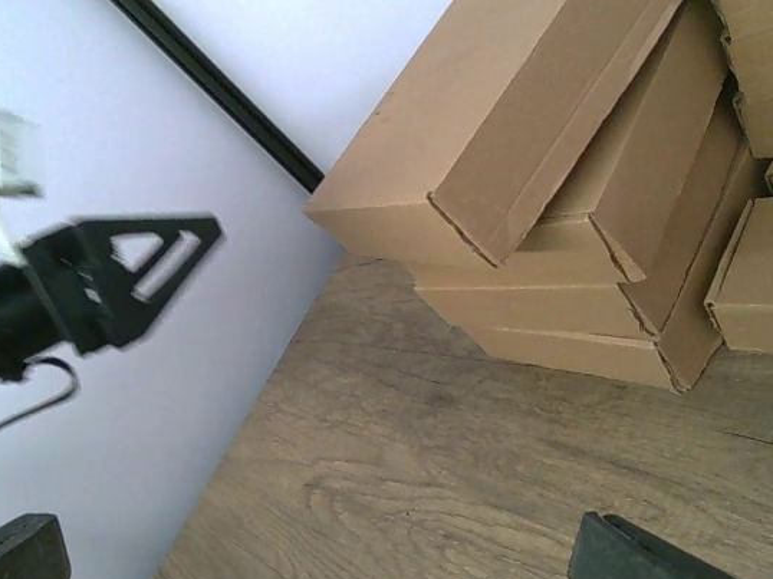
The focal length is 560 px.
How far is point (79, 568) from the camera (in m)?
0.779
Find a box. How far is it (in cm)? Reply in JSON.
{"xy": [739, 300], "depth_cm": 36.4}
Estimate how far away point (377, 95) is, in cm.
70.0
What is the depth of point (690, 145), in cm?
35.8
